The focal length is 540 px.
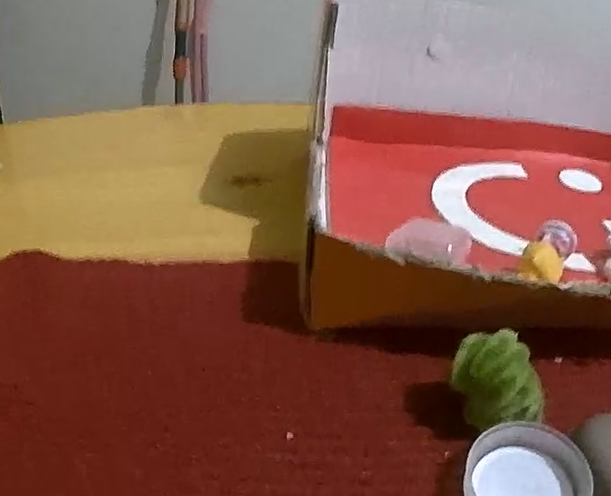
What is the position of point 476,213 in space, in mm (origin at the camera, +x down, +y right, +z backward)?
(-22, 98, -301)

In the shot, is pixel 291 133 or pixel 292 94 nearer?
pixel 291 133

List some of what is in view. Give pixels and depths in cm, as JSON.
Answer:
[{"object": "fuzzy green pompom", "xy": [497, 376], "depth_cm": 15.9}, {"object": "round white lid", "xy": [528, 483], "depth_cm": 14.5}, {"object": "red floor", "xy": [565, 373], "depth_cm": 19.3}, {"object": "dark red woven mat", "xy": [92, 416], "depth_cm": 18.0}]

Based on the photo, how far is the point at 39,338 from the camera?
8.46 inches

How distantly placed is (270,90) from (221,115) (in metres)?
0.962

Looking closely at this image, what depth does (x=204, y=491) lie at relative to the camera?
154 millimetres

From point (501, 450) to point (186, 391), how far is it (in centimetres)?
11.3

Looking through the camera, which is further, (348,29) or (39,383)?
(348,29)

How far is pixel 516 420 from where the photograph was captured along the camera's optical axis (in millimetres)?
156

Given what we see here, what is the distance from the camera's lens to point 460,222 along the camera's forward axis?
0.288 m

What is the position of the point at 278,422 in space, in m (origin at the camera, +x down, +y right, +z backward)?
(0.058, -0.010, -0.176)

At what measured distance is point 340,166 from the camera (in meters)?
0.347

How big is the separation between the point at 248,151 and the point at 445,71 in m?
0.149

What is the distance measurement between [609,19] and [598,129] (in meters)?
1.082

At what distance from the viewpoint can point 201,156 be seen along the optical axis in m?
0.381

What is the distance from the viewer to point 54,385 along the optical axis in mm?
193

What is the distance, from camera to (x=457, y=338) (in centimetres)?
21.0

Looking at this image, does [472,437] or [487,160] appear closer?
[472,437]
